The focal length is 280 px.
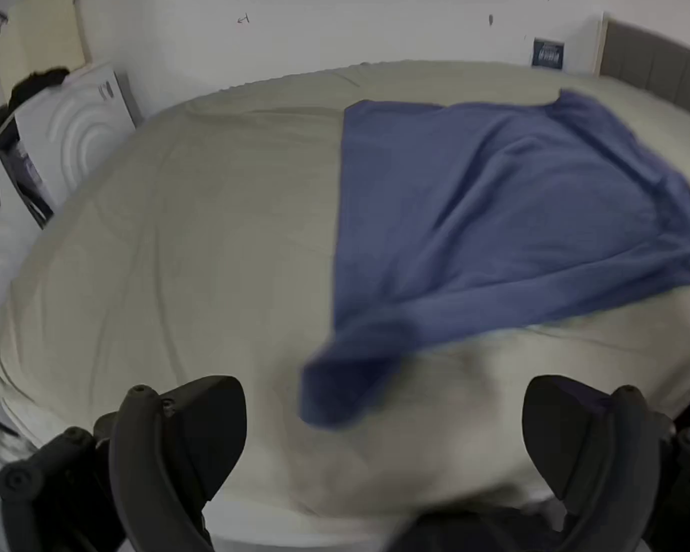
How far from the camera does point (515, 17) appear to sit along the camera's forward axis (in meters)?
0.67

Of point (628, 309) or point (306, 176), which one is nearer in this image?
point (628, 309)

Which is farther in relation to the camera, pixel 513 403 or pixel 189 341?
pixel 189 341

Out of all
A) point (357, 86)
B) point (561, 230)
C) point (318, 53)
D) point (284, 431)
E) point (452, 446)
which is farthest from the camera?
point (318, 53)

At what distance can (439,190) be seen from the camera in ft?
0.87

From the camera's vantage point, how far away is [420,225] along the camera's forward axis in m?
0.25

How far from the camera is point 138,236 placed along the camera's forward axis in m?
0.33

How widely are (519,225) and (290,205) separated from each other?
23.5 cm

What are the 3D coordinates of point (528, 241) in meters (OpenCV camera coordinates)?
(0.163, -0.028, 0.216)

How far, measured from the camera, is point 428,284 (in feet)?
0.70

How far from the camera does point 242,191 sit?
335 millimetres

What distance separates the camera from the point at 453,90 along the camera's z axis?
44.8 centimetres

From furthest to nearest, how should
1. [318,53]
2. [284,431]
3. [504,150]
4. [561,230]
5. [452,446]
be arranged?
[318,53] > [504,150] > [561,230] > [284,431] > [452,446]

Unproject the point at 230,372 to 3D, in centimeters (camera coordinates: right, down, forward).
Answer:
(-8.9, 7.5, 20.4)

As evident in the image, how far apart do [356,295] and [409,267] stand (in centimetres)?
4.8

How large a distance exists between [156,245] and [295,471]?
0.30 metres

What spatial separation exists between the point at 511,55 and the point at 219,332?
4.504 feet

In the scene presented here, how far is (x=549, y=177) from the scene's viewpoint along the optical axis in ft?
0.83

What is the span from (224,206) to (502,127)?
1.254ft

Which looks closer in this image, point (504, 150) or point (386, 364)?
point (386, 364)

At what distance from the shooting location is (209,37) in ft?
2.57

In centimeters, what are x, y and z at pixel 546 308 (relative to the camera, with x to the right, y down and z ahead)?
(14.5, 2.8, 17.2)

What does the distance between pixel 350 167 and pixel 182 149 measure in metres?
0.38
